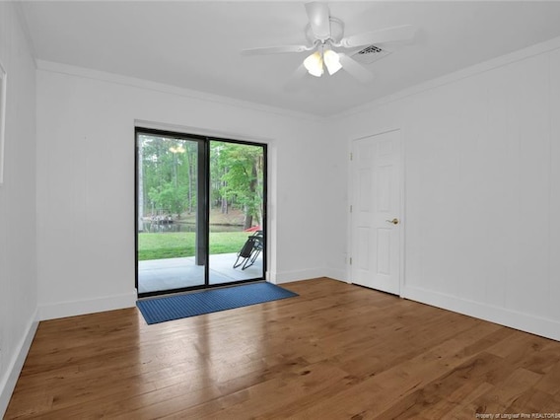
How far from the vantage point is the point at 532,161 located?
2.94 metres

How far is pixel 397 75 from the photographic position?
11.4 ft

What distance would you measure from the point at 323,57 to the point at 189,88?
6.61 ft

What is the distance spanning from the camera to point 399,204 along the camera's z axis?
401cm

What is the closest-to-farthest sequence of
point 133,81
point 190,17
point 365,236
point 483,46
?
point 190,17 < point 483,46 < point 133,81 < point 365,236

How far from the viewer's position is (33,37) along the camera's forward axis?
8.48 feet

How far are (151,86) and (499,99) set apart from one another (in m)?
3.64

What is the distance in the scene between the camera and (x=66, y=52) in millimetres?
2845

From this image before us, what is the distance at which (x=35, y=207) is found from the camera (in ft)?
9.48

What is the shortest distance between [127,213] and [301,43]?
2.51 m

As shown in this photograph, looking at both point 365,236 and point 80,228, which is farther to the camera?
point 365,236

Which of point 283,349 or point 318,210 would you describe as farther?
point 318,210

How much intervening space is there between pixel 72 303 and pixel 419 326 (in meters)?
3.43

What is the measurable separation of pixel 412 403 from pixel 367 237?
274 centimetres

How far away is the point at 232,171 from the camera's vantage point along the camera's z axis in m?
4.43

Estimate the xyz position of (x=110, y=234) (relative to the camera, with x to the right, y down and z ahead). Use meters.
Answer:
(-1.84, 0.26, 3.35)

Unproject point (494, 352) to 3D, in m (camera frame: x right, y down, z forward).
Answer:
(1.67, 1.12, 2.54)

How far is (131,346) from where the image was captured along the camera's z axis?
250cm

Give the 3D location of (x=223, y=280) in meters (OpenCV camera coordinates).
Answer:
(-0.80, 0.99, 4.37)

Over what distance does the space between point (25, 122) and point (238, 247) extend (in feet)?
9.37

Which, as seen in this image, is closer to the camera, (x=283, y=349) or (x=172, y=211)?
(x=283, y=349)

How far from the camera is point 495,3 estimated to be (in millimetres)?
2290

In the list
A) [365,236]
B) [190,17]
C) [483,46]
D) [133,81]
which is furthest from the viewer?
[365,236]
